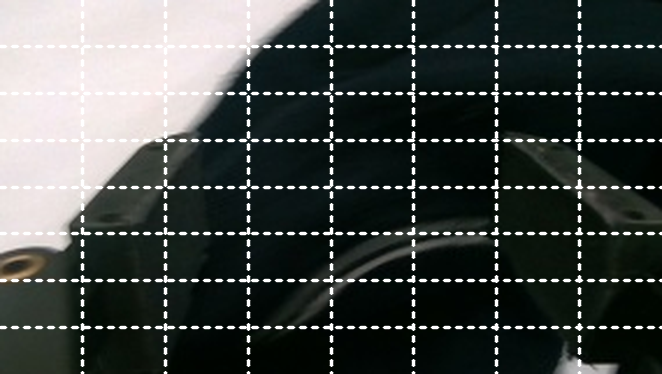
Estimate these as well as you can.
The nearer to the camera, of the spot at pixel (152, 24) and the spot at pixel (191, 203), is the spot at pixel (191, 203).
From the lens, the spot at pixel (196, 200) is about 10 cm away.
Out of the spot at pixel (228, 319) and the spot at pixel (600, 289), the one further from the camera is the spot at pixel (228, 319).
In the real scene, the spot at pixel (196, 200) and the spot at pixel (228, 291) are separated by 4 cm, point to point.
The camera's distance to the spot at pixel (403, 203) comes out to 16 cm.
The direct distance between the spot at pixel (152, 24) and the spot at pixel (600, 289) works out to 32 cm.
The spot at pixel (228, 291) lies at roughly 14 cm from the camera.
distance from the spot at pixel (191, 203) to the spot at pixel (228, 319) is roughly 5 cm
